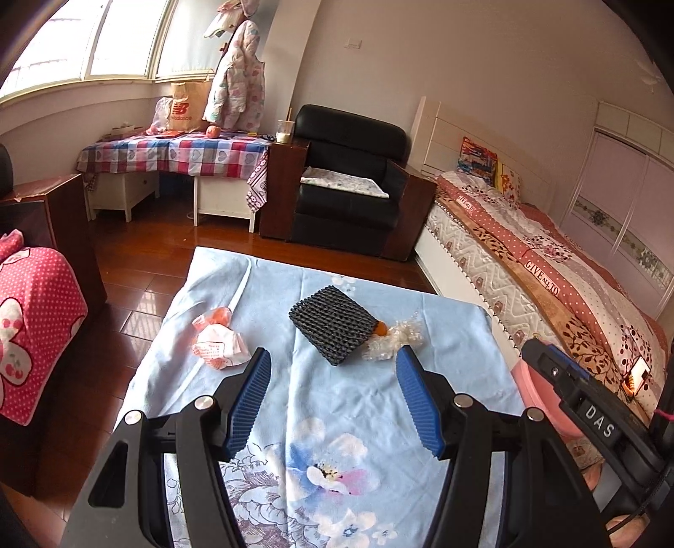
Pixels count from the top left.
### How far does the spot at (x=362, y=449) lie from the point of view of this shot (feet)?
approximately 0.7 ft

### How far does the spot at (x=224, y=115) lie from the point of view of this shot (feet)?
approximately 4.1 ft

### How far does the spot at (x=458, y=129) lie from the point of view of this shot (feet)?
approximately 5.2 ft

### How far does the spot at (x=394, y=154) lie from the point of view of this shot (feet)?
approximately 5.5 ft

